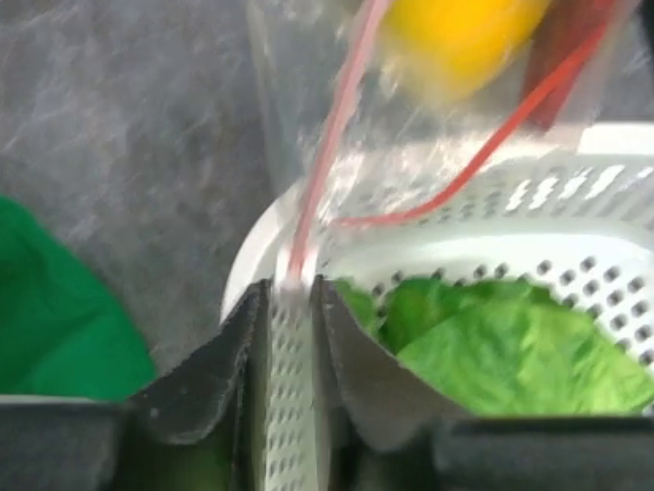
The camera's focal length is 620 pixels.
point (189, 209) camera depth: 36.0 centimetres
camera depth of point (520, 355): 23.5 centimetres
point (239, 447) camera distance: 8.1 centimetres
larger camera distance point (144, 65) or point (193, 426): point (144, 65)
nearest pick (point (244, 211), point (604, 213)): point (604, 213)
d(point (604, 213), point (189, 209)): 22.1 centimetres
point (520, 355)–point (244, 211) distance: 18.0 centimetres
